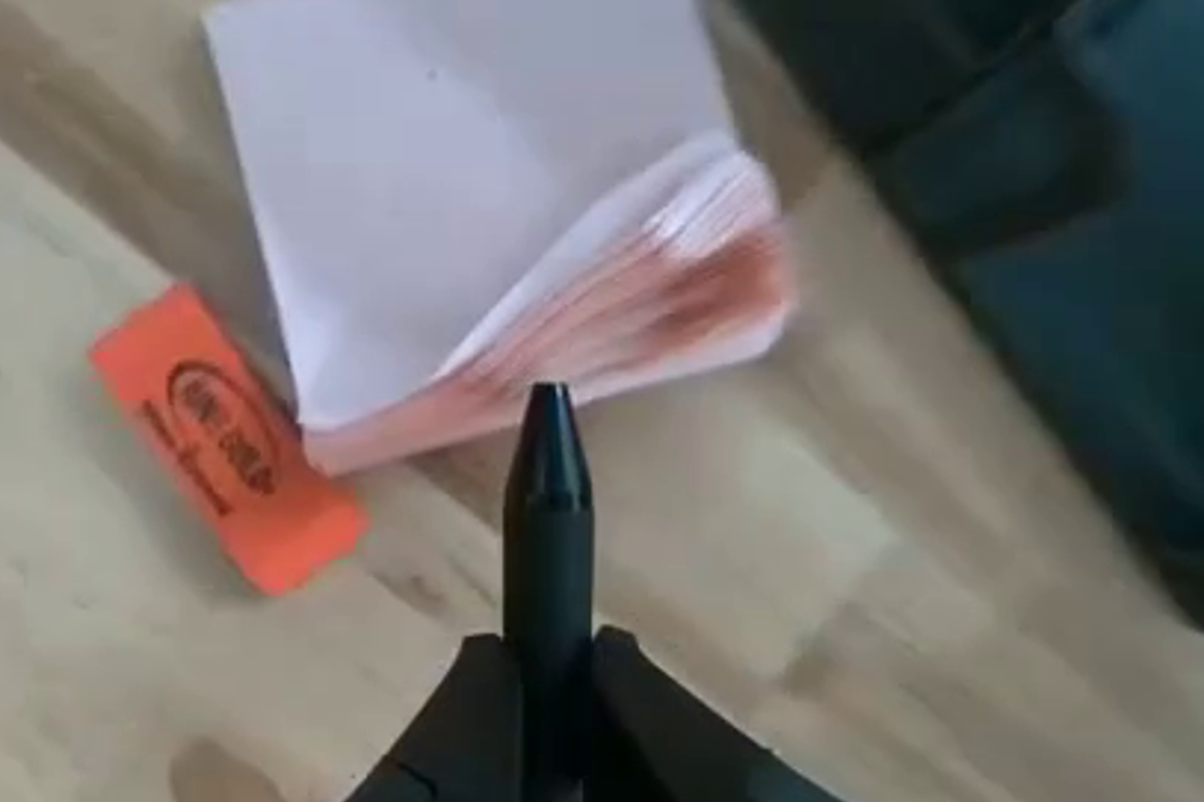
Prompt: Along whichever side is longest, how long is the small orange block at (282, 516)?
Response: 4.9cm.

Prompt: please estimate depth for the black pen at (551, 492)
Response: 9.9cm.

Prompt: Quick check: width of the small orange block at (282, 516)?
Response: 2.0cm.

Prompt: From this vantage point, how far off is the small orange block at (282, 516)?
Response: 15.3cm.

